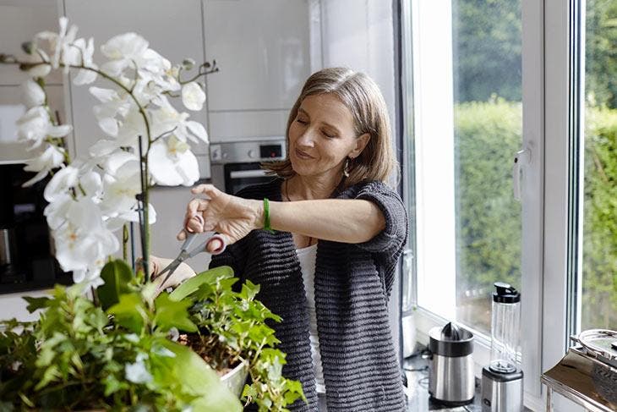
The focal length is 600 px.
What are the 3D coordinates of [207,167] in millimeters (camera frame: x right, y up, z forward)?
(-419, 161, 2475)

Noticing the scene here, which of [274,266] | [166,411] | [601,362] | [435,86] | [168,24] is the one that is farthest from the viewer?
[168,24]

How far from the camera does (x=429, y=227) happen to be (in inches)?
81.3

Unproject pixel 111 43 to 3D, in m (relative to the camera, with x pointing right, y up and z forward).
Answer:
(-0.16, 0.14, 0.50)

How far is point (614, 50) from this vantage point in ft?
3.94

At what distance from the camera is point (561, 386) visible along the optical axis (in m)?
1.01

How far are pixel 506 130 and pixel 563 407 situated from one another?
0.70 meters

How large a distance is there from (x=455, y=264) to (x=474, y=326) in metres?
0.22

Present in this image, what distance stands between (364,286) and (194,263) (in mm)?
1394

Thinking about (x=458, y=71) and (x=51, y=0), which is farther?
(x=51, y=0)

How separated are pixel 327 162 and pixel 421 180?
98 centimetres

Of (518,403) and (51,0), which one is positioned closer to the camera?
(518,403)

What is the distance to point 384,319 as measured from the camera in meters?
1.23

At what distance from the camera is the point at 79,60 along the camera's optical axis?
0.48 meters

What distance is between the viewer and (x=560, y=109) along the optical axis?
4.25ft

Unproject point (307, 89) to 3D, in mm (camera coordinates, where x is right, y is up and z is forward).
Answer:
(-3, 235, 1204)

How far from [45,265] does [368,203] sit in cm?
188

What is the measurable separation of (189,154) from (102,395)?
8.5 inches

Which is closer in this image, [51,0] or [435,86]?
[435,86]

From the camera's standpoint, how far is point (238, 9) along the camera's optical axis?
2.46 metres

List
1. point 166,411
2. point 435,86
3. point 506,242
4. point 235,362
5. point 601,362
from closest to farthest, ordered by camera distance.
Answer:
point 166,411 → point 235,362 → point 601,362 → point 506,242 → point 435,86

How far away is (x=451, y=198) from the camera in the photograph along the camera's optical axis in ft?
6.34

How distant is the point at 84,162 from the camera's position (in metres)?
0.54
